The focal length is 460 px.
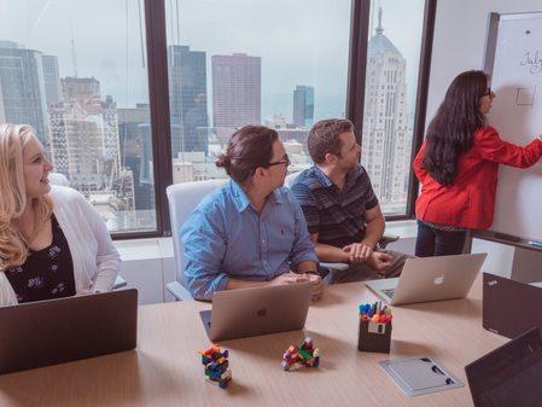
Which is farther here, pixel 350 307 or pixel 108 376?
pixel 350 307

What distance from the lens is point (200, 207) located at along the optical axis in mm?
1638

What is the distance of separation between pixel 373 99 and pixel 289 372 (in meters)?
2.42

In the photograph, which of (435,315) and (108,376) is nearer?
(108,376)

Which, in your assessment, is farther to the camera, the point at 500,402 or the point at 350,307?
the point at 350,307

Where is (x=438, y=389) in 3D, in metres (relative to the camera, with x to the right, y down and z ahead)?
(0.39, 0.43, 1.06)

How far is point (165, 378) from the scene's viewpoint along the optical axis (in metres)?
1.09

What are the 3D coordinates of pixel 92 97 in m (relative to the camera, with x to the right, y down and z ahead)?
(-0.97, -0.58, 2.61)

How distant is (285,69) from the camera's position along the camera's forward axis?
2.92 metres

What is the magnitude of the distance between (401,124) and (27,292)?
259 centimetres

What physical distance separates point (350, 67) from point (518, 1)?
104 cm

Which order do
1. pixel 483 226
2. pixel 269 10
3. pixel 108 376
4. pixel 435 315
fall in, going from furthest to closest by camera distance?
1. pixel 269 10
2. pixel 483 226
3. pixel 435 315
4. pixel 108 376

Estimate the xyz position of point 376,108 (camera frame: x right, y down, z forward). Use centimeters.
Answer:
(73, -66, 318)

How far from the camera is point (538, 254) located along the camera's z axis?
8.69ft

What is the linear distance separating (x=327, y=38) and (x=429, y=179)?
46.0 inches

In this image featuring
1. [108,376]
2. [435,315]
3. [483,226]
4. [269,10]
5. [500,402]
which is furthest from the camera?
[269,10]

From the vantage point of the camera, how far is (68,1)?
8.18 ft

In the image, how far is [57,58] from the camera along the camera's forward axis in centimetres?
253

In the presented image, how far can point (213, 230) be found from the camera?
62.0 inches

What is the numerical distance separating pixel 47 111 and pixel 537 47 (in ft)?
8.30

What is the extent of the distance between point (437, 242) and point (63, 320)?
6.47 ft

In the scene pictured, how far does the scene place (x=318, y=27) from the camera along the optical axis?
2922 mm

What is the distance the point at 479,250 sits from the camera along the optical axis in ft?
9.59
